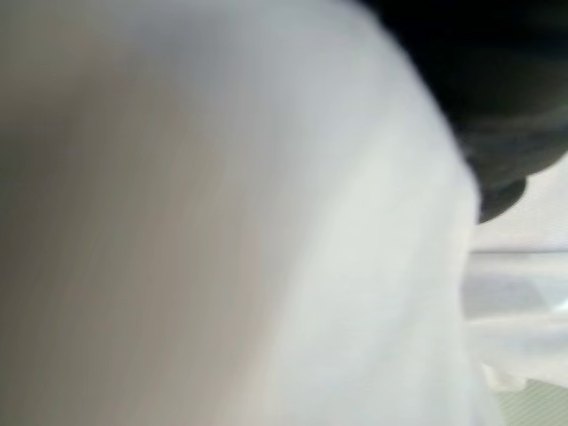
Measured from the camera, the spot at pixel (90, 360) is 61 mm away.
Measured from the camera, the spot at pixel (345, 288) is 80 mm away.
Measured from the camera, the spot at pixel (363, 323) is 84 mm away.
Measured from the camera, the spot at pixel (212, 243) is 61 mm away.
